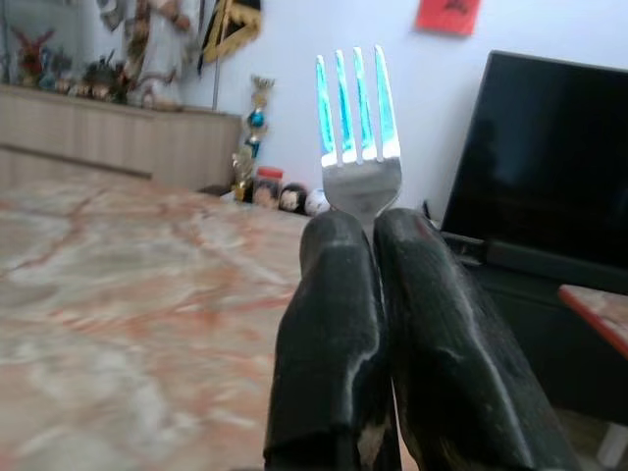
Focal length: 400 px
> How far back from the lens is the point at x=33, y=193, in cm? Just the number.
77.7
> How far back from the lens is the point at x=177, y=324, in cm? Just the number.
41.8
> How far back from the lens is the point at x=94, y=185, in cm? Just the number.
88.5
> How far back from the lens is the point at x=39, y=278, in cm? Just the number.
45.8
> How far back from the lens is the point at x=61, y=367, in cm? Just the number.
32.8
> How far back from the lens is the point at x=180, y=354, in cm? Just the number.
37.1
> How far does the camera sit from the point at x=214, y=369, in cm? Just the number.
36.1
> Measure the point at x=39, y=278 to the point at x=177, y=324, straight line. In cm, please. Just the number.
18.7
